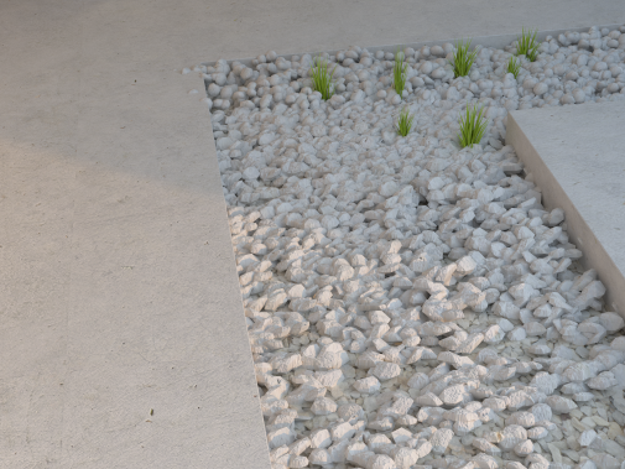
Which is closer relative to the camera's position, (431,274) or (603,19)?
(431,274)

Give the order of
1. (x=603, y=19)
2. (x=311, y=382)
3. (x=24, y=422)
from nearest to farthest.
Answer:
(x=24, y=422) < (x=311, y=382) < (x=603, y=19)

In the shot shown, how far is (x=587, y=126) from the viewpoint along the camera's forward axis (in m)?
3.08

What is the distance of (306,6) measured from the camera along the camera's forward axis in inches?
163

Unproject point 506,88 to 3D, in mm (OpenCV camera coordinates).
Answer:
(592, -441, 3455)

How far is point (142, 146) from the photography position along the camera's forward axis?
3190 mm

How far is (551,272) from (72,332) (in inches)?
44.1

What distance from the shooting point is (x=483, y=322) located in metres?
2.50

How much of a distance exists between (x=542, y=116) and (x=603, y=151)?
9.8 inches

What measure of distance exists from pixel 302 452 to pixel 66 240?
96 cm

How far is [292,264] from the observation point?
2.67m

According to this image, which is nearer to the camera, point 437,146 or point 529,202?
point 529,202

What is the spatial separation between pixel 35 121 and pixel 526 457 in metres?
1.93

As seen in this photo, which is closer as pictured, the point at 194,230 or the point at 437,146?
the point at 194,230

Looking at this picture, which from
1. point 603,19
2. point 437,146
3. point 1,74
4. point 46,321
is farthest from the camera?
point 603,19

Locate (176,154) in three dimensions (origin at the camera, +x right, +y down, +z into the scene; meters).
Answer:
(-0.39, -0.23, 3.14)

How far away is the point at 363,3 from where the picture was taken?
4.14 meters

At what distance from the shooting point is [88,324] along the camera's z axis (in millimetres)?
2432

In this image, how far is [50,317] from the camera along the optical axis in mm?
2460

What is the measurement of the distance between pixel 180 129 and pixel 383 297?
103 centimetres

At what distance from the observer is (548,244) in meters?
2.72

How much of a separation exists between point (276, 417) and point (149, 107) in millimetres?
1517

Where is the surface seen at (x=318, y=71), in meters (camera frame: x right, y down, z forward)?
(0.02, -0.50, 3.44)
